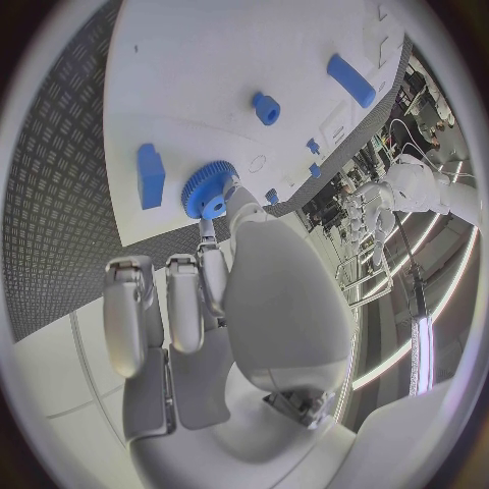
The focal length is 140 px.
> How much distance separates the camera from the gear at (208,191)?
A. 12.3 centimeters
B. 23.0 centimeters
A. 12.3 centimeters
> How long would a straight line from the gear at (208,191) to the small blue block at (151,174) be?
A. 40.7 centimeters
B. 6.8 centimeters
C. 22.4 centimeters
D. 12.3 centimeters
B. 6.8 centimeters
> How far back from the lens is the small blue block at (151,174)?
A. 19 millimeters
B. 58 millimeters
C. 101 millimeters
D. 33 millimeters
B. 58 millimeters
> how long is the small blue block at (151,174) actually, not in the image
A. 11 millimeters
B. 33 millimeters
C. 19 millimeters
B. 33 millimeters
